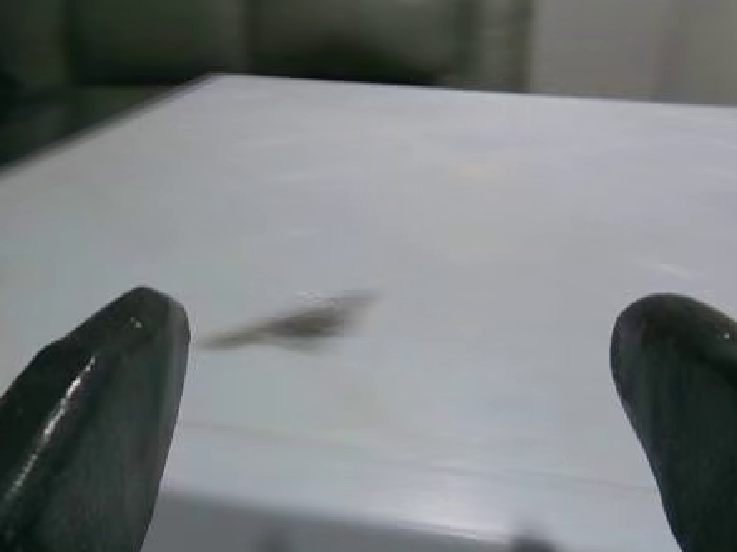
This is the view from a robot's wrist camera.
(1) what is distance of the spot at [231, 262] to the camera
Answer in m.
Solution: It's 0.387 m away.
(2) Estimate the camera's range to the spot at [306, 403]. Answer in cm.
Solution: 26.9 cm, roughly.
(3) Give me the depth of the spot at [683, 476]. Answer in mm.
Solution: Depth: 85 mm.
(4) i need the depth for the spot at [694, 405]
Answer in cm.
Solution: Its depth is about 8.2 cm.
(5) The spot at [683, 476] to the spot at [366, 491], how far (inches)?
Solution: About 6.1 in.
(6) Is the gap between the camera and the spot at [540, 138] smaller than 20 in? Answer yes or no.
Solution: no
